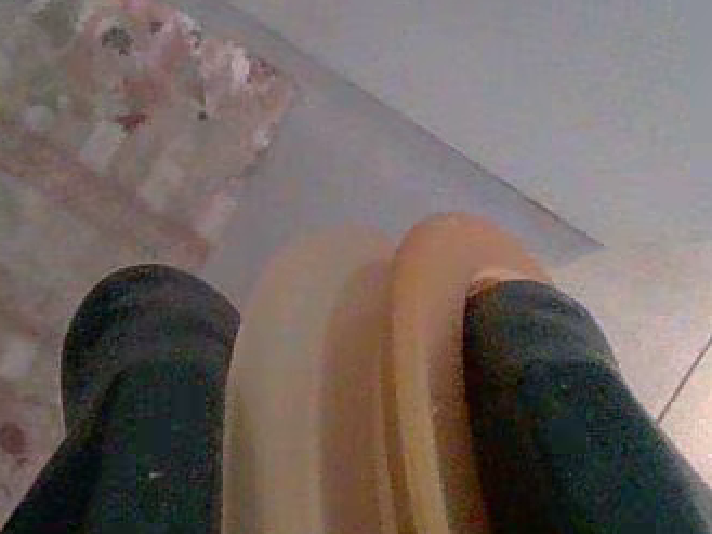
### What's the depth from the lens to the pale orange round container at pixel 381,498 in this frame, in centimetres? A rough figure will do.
6 centimetres

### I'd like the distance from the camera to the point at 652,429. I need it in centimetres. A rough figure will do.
6 centimetres

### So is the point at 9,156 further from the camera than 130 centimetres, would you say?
nope

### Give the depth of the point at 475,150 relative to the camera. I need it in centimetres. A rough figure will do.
65 centimetres

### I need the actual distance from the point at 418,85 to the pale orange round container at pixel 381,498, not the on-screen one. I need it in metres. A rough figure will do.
0.54 metres

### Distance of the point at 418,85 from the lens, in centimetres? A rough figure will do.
59 centimetres

